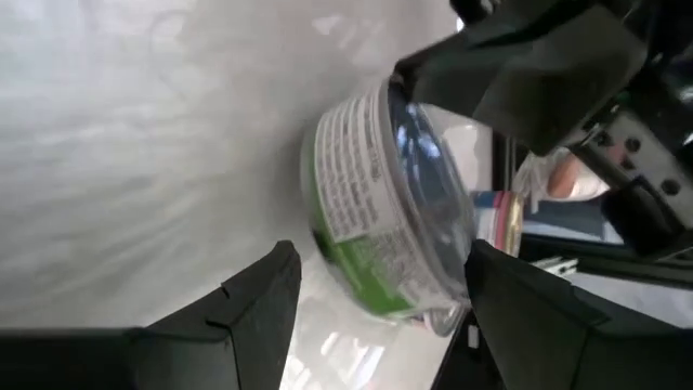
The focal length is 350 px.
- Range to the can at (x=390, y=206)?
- 10 cm
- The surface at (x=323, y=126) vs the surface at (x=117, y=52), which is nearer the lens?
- the surface at (x=117, y=52)
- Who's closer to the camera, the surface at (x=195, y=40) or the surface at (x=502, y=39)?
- the surface at (x=195, y=40)
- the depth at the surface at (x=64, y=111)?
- 7 cm
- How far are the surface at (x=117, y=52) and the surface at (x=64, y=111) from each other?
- 2 cm
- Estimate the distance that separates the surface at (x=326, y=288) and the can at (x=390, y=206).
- 7 cm
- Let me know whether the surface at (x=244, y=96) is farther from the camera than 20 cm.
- no
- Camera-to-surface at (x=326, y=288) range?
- 16 cm
